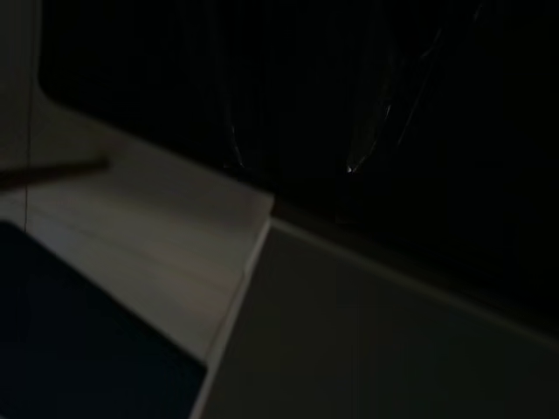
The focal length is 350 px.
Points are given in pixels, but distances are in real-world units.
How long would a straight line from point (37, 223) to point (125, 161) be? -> It's about 0.322 meters.
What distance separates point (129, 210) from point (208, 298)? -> roughly 0.297 meters
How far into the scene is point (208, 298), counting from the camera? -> Its depth is about 0.906 meters.
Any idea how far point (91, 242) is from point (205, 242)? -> It comes to 0.308 meters.
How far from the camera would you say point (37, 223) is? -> Somewhere near 0.910 meters.
